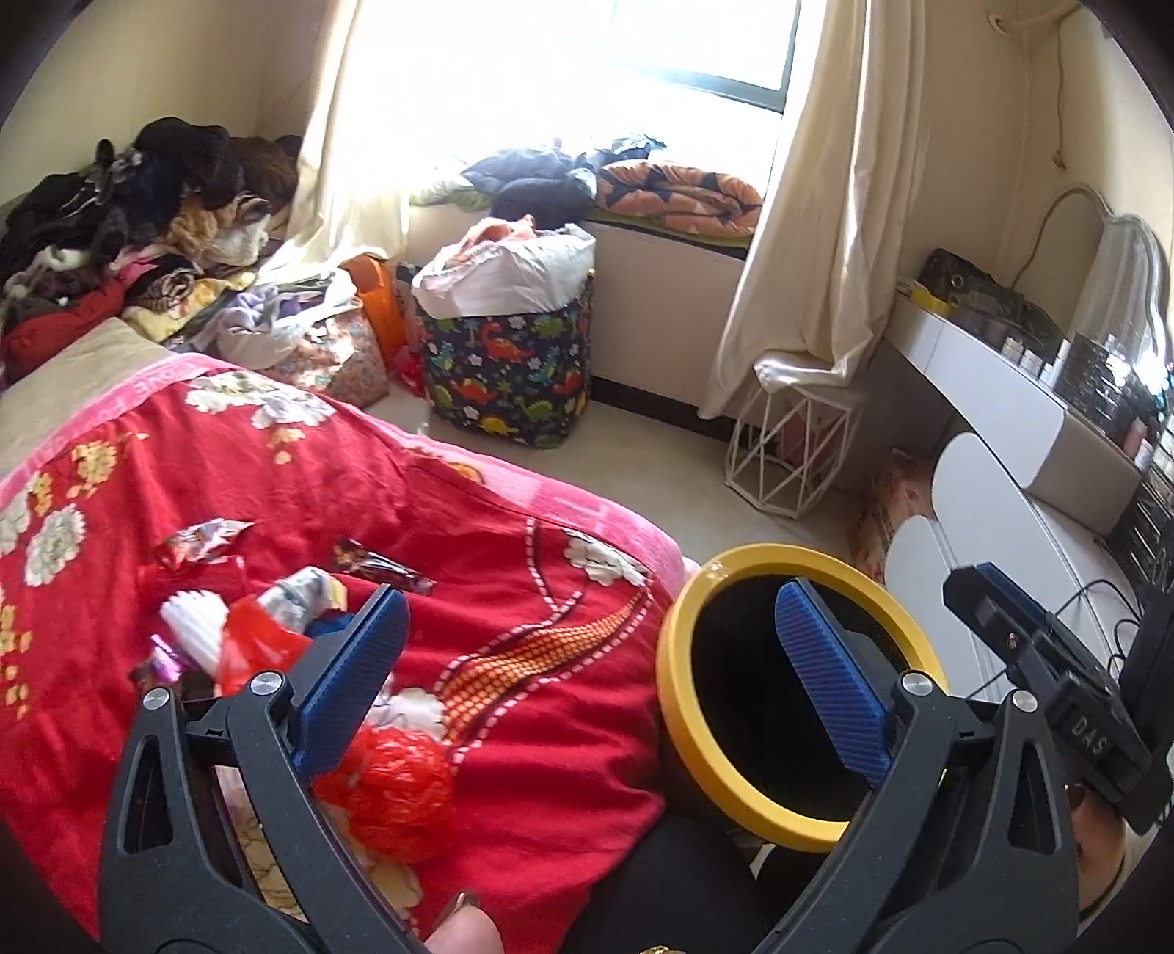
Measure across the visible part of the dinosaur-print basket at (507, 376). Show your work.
True span ~ 50.8 cm
Edge pixels: (424, 375), (589, 358)
Apparent span = sqrt((589 - 424)**2 + (375 - 358)**2) = 166 px
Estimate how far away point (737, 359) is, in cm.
125.3
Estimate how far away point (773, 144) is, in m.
1.52
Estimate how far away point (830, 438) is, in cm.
119.3
